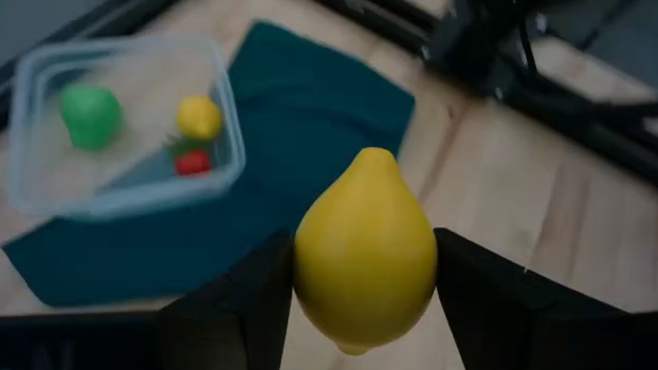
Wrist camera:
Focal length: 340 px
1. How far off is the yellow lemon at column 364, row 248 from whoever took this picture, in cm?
8.7 centimetres or so.
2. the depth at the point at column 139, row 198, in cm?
Roughly 26.4 centimetres.
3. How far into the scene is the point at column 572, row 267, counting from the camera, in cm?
The point at column 572, row 267 sits about 38.0 centimetres away.
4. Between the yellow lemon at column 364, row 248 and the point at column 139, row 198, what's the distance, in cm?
About 23.6 centimetres, straight-line.
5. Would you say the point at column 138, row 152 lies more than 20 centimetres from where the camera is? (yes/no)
yes
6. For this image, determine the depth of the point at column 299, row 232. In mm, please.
It's roughly 99 millimetres from the lens.
